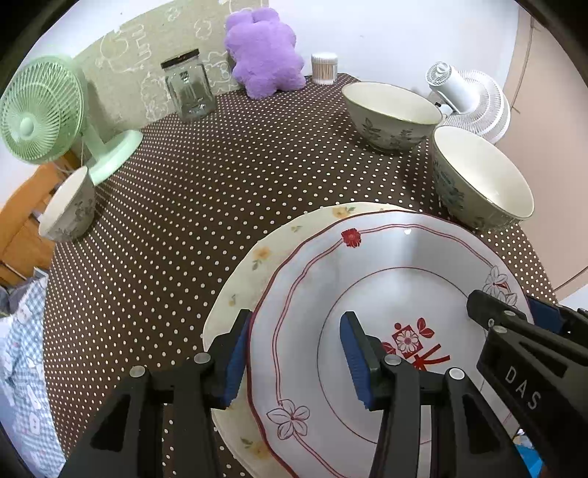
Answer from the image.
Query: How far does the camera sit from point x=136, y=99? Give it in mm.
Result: 313 millimetres
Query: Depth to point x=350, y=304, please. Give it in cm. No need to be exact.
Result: 13 centimetres
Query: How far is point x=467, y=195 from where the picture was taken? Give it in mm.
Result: 134 millimetres
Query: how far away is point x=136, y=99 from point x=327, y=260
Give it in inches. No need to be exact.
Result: 21 inches
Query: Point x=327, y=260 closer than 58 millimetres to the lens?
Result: No
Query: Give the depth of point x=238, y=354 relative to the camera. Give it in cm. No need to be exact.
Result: 9 centimetres
